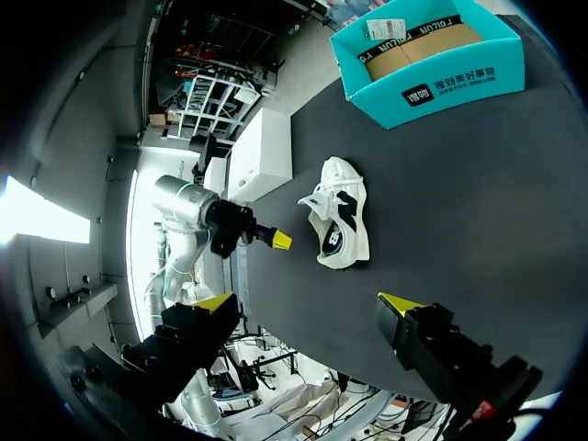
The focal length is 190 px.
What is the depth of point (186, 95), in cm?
249.0
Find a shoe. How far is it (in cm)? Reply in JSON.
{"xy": [340, 225], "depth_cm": 41.7}
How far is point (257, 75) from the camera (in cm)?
252.9
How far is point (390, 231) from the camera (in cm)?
40.5
